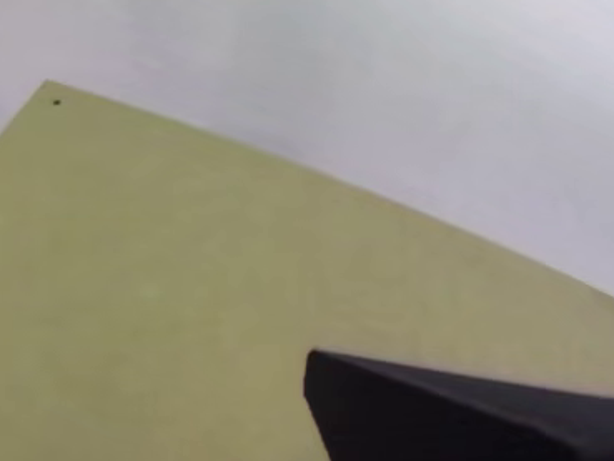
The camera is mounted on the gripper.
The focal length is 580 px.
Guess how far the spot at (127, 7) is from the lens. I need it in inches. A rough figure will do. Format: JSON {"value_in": 21}
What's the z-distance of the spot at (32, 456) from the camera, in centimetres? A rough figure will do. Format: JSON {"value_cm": 27}
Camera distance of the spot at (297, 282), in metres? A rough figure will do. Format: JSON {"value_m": 0.42}
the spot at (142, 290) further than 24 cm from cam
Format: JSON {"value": true}
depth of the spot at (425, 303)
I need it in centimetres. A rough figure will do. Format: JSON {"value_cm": 45}
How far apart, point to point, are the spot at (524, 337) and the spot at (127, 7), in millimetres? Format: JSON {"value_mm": 488}
